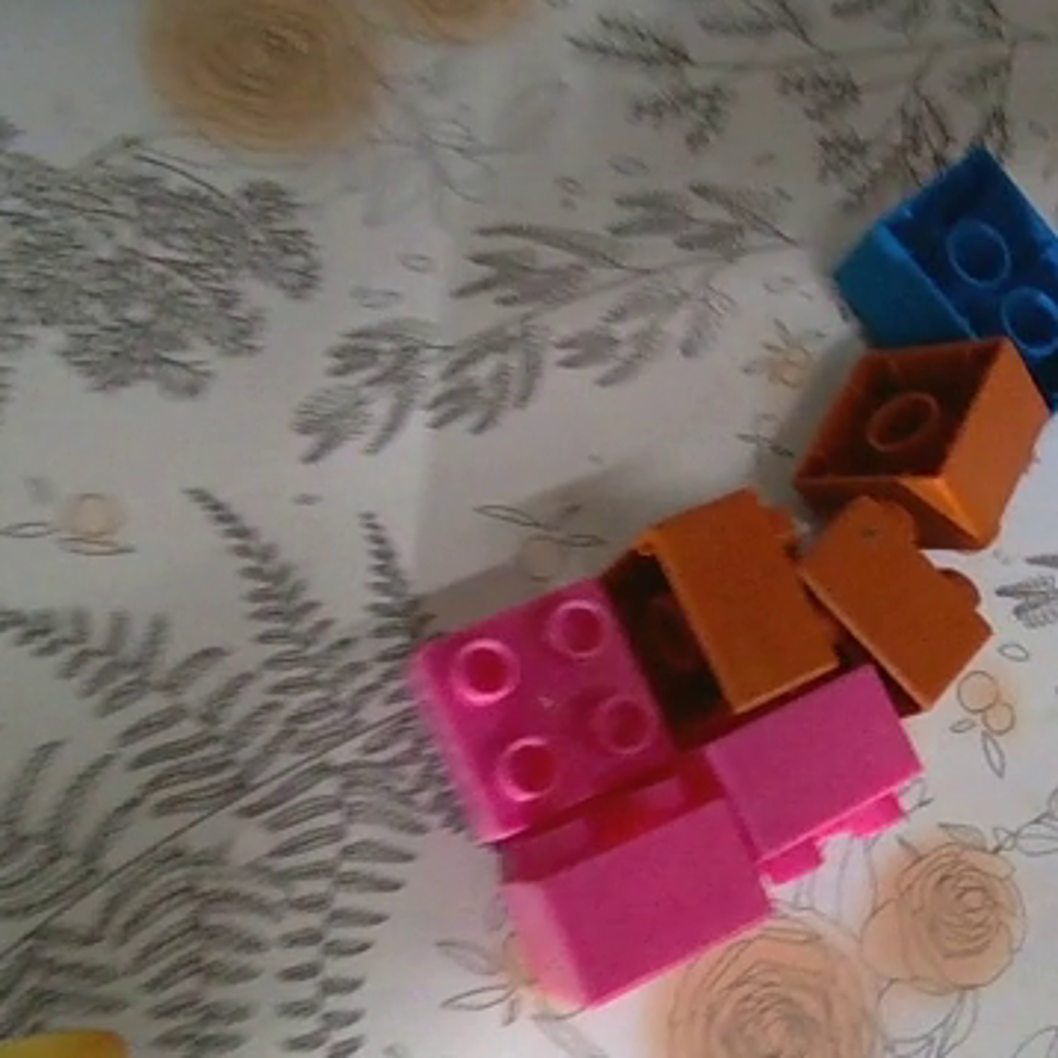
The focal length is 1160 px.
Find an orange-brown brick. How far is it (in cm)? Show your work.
Location: (935, 427)
Endpoints: (843, 394), (1020, 475)
Apparent size = √((1020 − 843)² + (475 − 394)²) = 195 px
Real size ≈ 3.6 cm
Depth = focal length × real size / apparent size = 1160 × 3.6 / 195 = 21.4 cm
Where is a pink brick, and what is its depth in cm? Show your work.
Location: (536, 698)
Endpoints: (443, 751), (639, 669)
Apparent size = √((639 − 443)² + (751 − 669)²) = 212 px
Real size ≈ 3.3 cm
Depth = focal length × real size / apparent size = 1160 × 3.3 / 212 = 18.1 cm
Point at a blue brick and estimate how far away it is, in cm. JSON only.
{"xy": [961, 264], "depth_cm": 22.0}
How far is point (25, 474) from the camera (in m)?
0.181
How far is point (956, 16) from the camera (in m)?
0.252
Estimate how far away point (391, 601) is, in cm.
19.3
